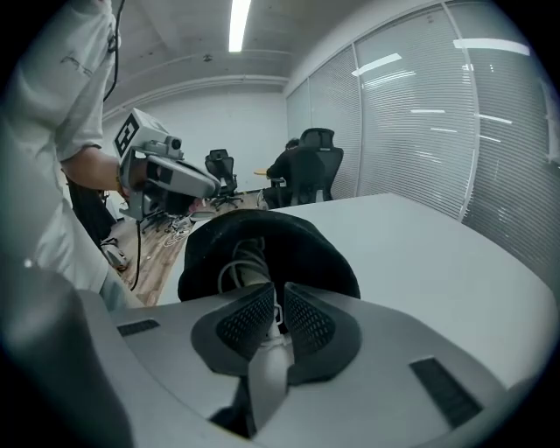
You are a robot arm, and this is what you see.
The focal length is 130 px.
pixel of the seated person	(293, 171)
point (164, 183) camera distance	13 centimeters
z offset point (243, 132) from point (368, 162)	143 centimeters
